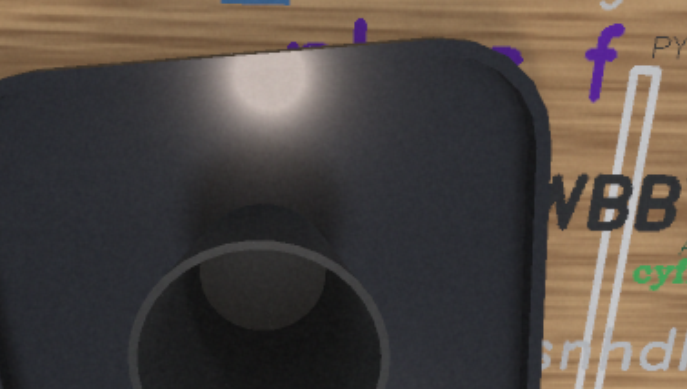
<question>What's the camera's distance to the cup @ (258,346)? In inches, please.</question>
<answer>12.6 in</answer>
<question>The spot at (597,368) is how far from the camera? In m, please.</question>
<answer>0.361 m</answer>
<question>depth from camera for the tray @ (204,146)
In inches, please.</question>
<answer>12.3 in</answer>
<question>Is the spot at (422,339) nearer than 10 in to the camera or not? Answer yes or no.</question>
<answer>No</answer>
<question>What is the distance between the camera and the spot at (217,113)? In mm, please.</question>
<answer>309 mm</answer>
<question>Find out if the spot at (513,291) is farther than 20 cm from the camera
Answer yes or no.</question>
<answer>Yes</answer>
